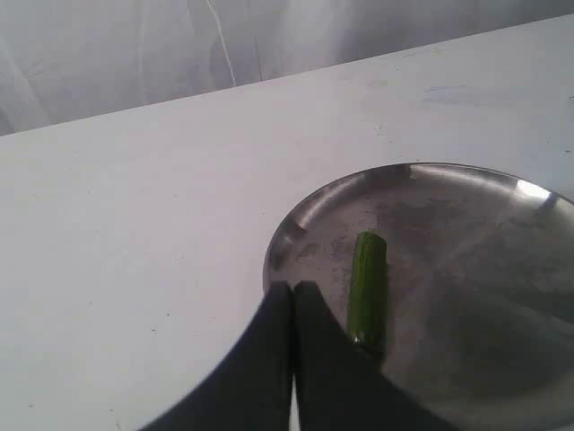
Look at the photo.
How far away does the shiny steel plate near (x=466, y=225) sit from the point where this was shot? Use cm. Its depth is about 35.0 centimeters.
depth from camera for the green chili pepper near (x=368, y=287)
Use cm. 29.0 centimeters.
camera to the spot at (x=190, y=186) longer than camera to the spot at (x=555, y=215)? yes
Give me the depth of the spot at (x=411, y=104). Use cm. 54.3 centimeters, roughly.
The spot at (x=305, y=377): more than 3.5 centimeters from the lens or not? yes
